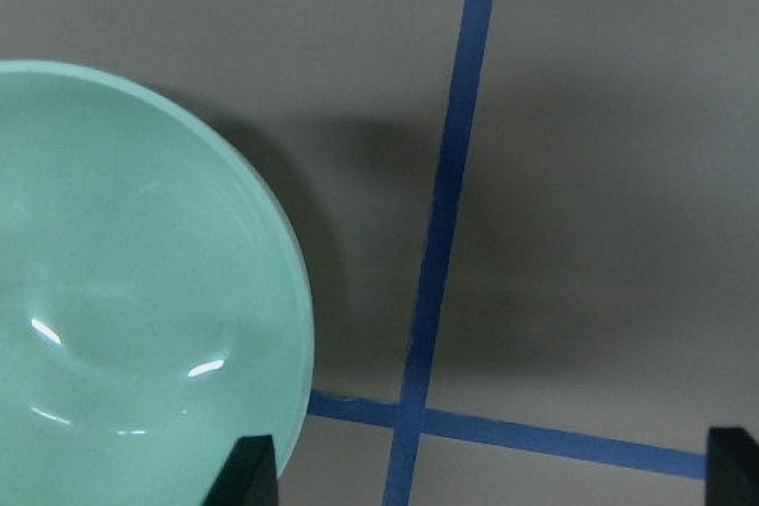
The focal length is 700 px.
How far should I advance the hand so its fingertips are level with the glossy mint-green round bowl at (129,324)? 3.5 inches
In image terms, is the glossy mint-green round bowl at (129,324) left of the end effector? yes
